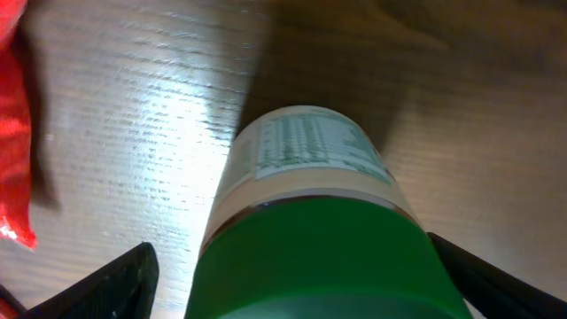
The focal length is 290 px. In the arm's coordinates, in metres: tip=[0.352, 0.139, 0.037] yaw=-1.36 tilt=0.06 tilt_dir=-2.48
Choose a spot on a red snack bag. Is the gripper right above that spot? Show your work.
Red snack bag: pixel (14, 110)
Spot straight below the gripper: (278, 183)
Offset right in the picture ≈ -0.097 m
Offset up in the picture ≈ 0.042 m
Picture right, in the arm's axes = (cos(yaw), sin(yaw)) = (cos(-1.36), sin(-1.36)) = (0.209, -0.978)
Picture up, in the arm's axes = (-sin(yaw), cos(yaw)) = (0.978, 0.209)
Move = offset right · picture right + offset up · picture up = -0.097 · (0.209, -0.978) + 0.042 · (0.978, 0.209) = (0.021, 0.104) m
New position = tip + move = (0.352, 0.139) + (0.021, 0.104) = (0.373, 0.243) m
Distance to move = √(0.021² + 0.104²) = 0.106 m
Lined up (within 0.02 m)? 0.106 ≥ 0.02, so no
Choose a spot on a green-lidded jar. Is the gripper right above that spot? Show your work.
Green-lidded jar: pixel (317, 251)
Spot straight below the gripper: (278, 183)
Offset right in the picture ≈ 0.006 m
Offset up in the picture ≈ 0.032 m (measured parallel to the ground, though from here the point appears below the landing spot)
Picture right, in the arm's axes = (cos(yaw), sin(yaw)) = (cos(-1.36), sin(-1.36)) = (0.209, -0.978)
Picture up, in the arm's axes = (-sin(yaw), cos(yaw)) = (0.978, 0.209)
Move = offset right · picture right + offset up · picture up = 0.006 · (0.209, -0.978) + 0.032 · (0.978, 0.209) = (0.033, 0.001) m
New position = tip + move = (0.352, 0.139) + (0.033, 0.001) = (0.385, 0.140) m
Distance to move = √(0.033² + 0.001²) = 0.033 m
Lined up (within 0.02 m)? 0.033 ≥ 0.02, so no
